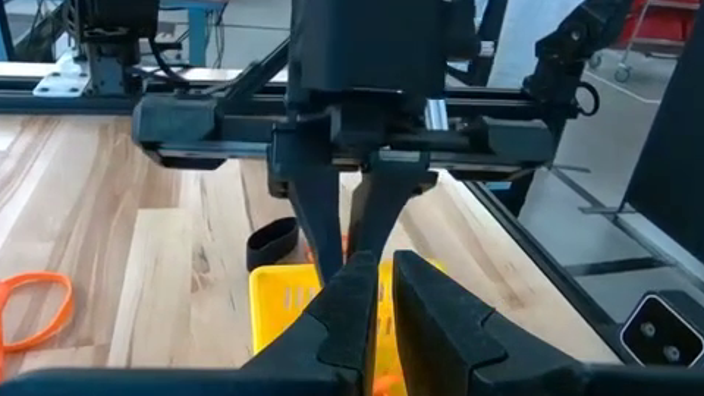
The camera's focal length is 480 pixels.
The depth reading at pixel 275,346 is 63 mm.
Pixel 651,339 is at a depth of 292 mm.
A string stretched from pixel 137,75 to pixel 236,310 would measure 367 mm.
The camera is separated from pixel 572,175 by 2604 mm.
